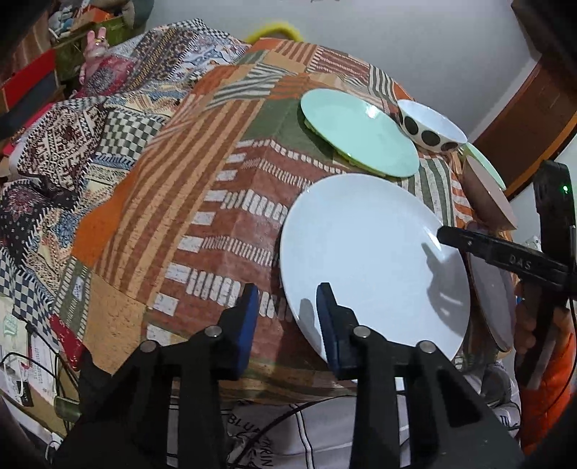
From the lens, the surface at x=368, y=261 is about 166 mm away.
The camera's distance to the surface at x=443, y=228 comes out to 175 mm.
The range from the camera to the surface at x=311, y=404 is 153 mm.
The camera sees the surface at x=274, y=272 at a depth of 150 mm.
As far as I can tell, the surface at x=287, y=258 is 142 mm from the camera.
